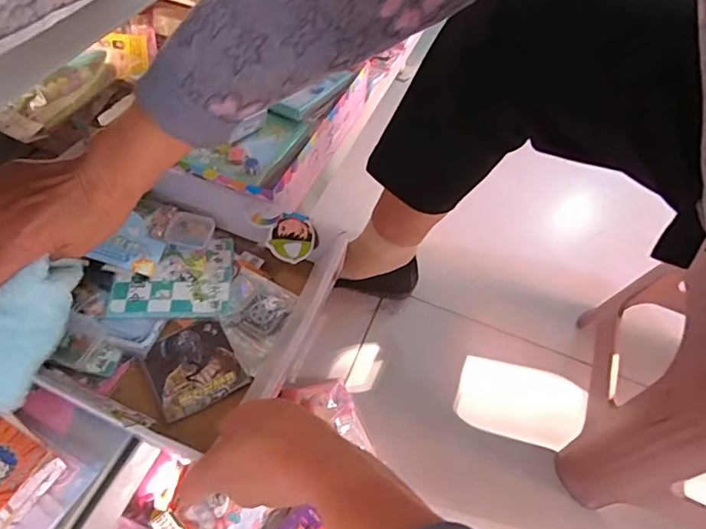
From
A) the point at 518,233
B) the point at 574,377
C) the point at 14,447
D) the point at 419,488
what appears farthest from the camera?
the point at 518,233

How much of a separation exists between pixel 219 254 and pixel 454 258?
412 mm

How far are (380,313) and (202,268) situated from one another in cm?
29.8

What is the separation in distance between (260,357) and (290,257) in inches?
4.16

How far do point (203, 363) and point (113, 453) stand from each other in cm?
10.5

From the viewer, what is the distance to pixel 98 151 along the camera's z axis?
1.130 ft

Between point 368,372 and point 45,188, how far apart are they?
450 mm

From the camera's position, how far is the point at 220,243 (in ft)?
1.731

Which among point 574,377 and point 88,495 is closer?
point 88,495

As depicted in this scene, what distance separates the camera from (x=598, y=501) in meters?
0.579

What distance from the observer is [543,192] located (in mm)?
864

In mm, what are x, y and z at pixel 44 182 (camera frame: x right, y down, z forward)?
(-231, -62, 345)

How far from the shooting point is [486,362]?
0.694 m

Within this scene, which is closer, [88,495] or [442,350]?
[88,495]

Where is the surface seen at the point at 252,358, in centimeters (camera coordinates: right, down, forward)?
(-9.7, 9.1, 46.3)

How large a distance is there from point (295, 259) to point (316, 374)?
0.212 metres

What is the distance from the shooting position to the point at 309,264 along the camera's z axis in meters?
0.528

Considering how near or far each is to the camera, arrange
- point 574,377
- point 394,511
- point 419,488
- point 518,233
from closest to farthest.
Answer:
1. point 394,511
2. point 419,488
3. point 574,377
4. point 518,233

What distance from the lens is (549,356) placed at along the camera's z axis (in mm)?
705

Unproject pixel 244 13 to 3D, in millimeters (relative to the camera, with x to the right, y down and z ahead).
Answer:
(-65, -149, 285)

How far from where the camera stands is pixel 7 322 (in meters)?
0.339

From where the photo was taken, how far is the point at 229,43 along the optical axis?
0.966ft

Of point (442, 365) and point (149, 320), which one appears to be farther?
point (442, 365)
